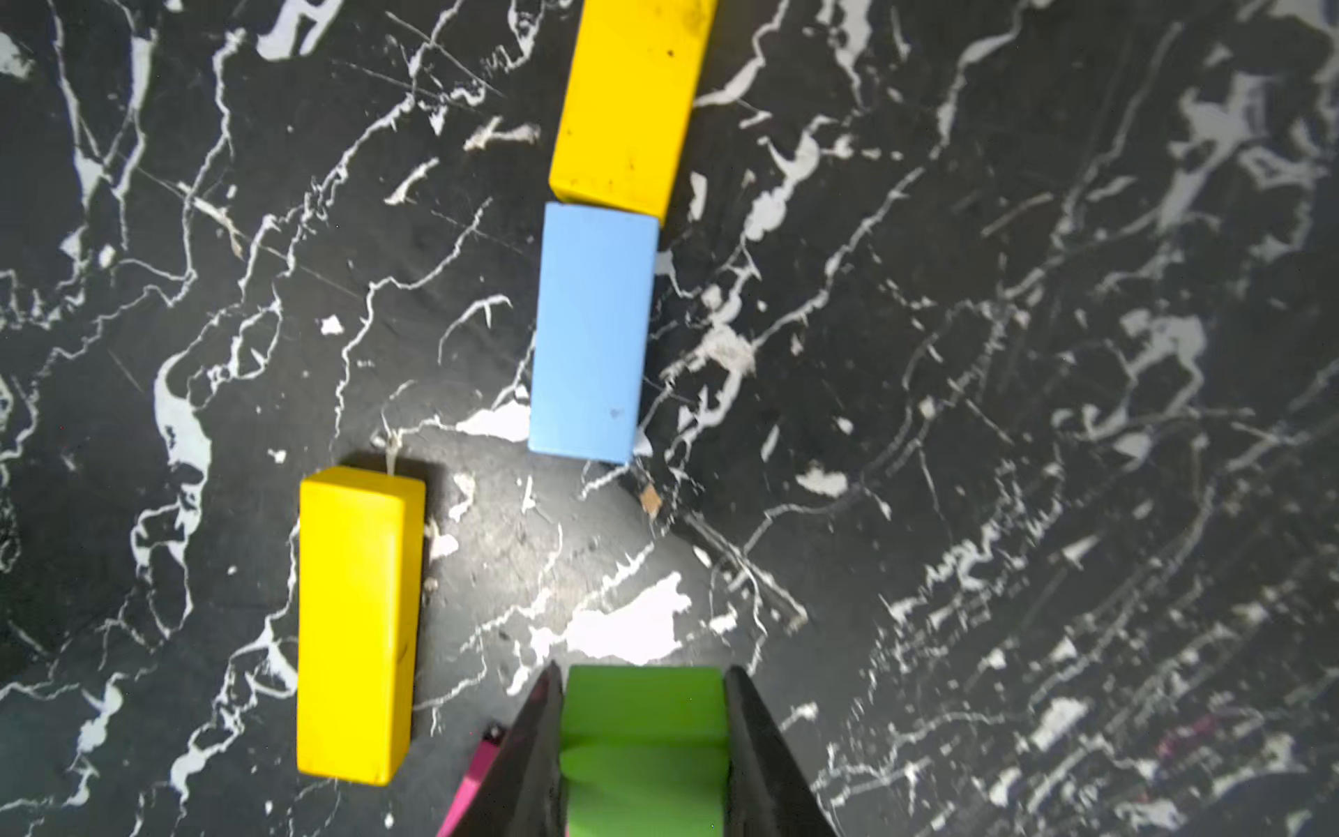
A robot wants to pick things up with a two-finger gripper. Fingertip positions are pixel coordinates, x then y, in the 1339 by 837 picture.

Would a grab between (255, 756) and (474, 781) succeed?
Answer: No

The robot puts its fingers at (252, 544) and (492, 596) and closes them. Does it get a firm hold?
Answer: Yes

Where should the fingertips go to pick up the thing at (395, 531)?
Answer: [[289, 606], [451, 632]]

